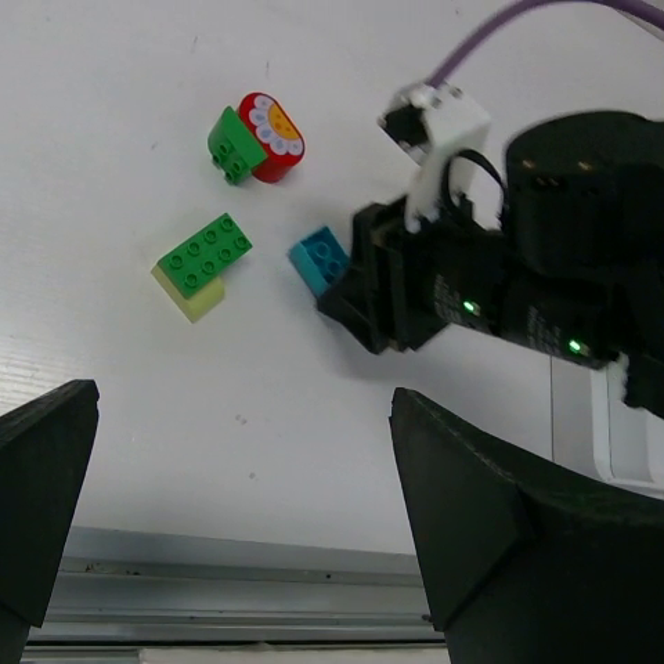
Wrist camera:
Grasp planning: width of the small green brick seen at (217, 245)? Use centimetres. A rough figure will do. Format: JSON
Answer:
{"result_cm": 3}
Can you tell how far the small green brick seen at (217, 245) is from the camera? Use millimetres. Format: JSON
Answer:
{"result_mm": 378}
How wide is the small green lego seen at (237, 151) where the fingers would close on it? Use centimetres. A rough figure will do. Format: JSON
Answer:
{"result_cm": 4}
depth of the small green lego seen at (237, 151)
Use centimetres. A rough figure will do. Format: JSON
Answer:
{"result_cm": 39}
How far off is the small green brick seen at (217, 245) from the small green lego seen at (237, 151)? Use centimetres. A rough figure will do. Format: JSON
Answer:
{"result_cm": 7}
